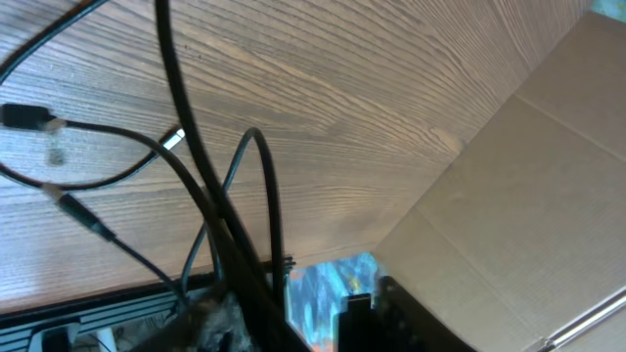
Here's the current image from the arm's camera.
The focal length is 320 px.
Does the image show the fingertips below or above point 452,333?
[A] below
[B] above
B

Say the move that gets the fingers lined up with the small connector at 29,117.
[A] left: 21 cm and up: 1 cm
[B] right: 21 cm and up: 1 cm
A

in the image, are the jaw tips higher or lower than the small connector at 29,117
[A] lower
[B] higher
A

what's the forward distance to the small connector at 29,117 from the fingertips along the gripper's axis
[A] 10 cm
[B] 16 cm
B

